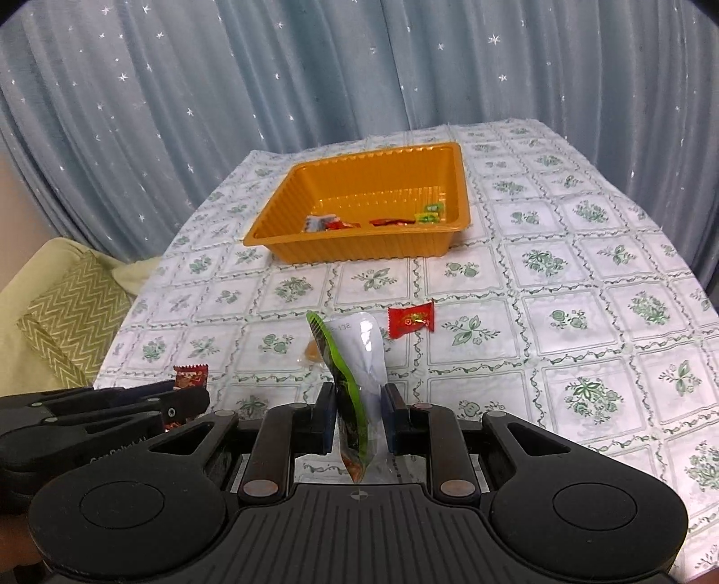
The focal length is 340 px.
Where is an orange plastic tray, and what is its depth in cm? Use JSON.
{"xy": [393, 183], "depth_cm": 49.9}
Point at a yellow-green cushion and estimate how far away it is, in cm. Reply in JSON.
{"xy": [71, 325], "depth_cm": 80.4}
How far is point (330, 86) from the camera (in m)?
0.738
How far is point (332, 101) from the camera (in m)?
0.769
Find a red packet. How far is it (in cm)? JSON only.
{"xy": [410, 319], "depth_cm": 31.5}
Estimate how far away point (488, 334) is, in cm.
29.6
